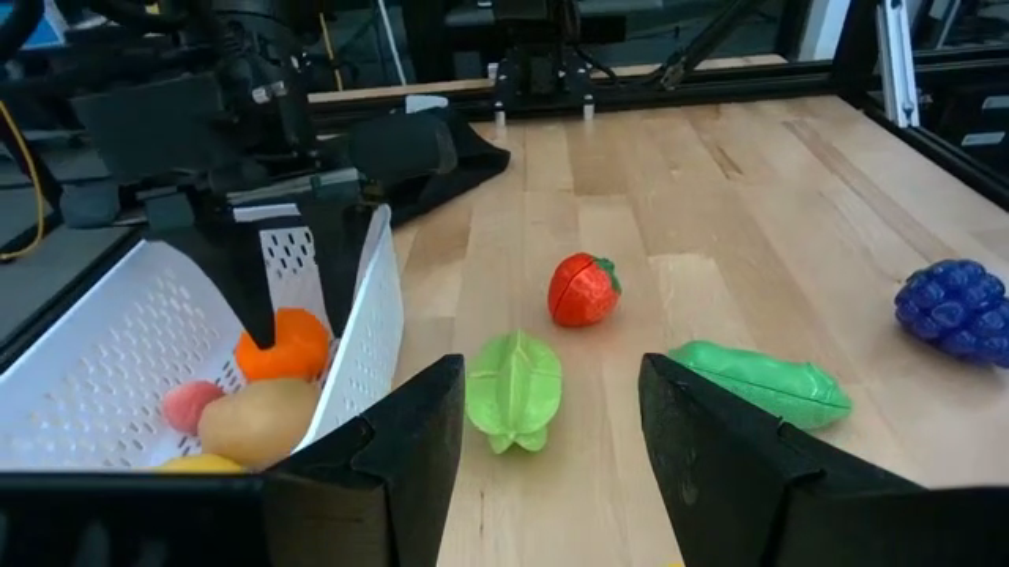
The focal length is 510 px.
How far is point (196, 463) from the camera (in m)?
0.22
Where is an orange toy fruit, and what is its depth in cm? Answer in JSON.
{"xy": [584, 298], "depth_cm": 31.3}
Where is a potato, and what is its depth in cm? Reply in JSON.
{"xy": [254, 422], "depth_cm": 24.2}
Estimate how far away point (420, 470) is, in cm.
7.0
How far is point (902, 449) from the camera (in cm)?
24.5
